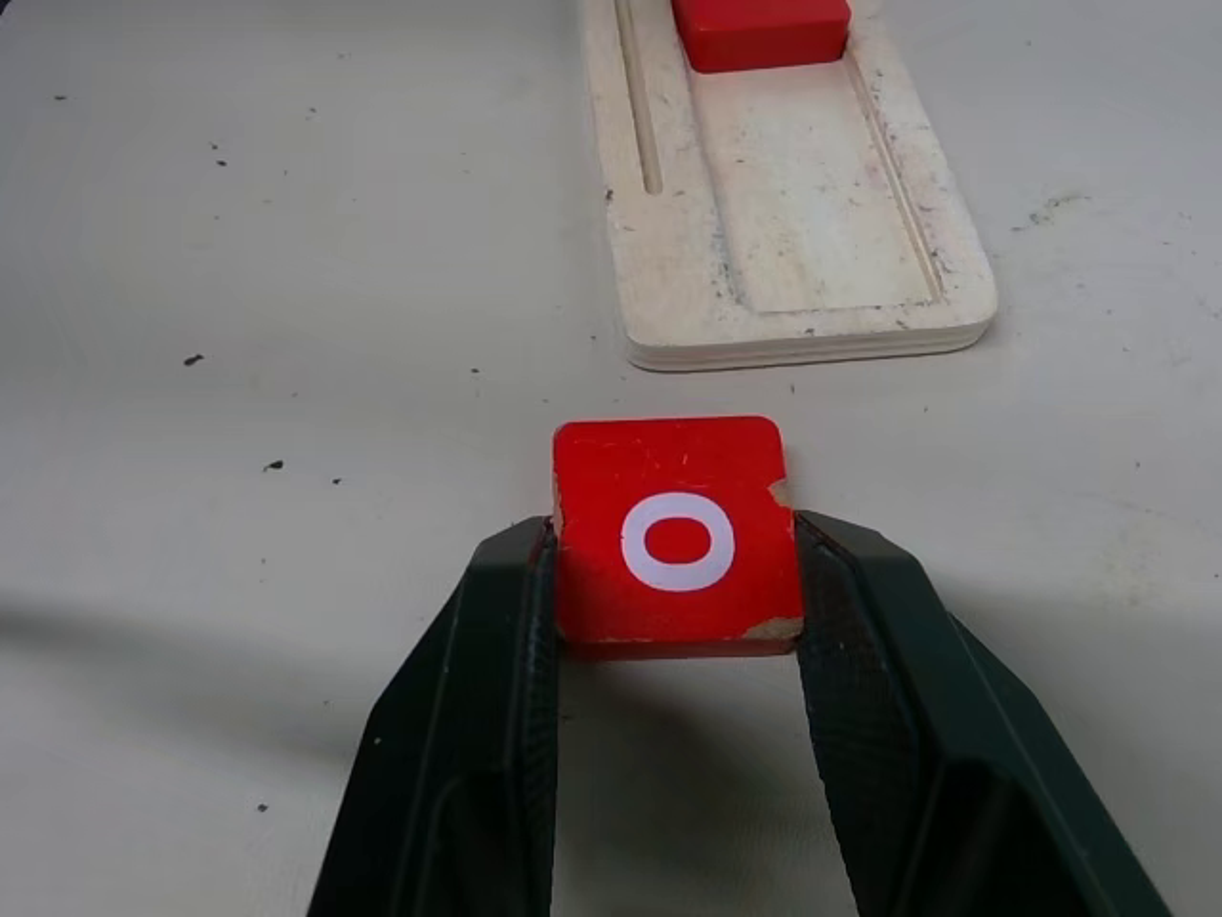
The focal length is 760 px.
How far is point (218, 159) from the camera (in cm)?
13.4
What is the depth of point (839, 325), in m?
0.111
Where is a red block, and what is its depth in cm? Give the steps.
Pixel: (673, 514)
Endpoints: (560, 540), (792, 534)
Apparent size = √((792 − 560)² + (540 − 534)²) = 232 px
Actual size ≈ 2.9 cm
Distance from the camera = focal length × actual size / apparent size = 760 × 2.9 / 232 = 9.5 cm
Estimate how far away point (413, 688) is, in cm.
6.6
